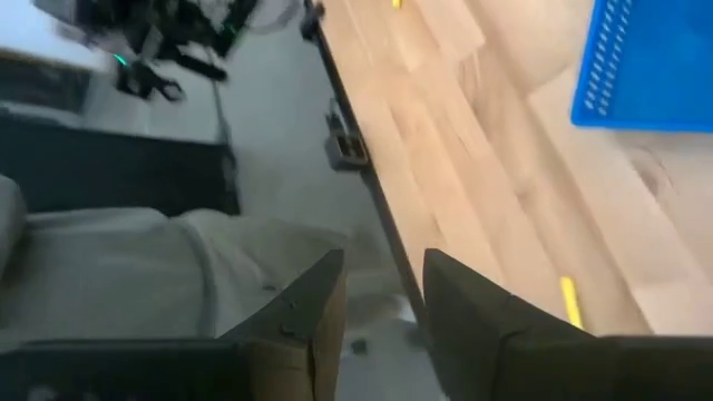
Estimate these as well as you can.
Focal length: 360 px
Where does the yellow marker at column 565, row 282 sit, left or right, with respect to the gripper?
Right.
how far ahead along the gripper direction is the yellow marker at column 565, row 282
About 17.7 centimeters.
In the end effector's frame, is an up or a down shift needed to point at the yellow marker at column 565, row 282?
Down.
